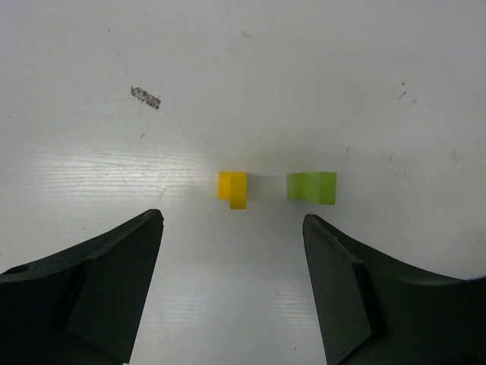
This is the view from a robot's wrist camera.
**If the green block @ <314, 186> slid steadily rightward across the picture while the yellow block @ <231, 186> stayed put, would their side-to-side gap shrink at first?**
No.

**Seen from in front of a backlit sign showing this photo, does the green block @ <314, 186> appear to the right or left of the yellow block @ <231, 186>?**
Right.

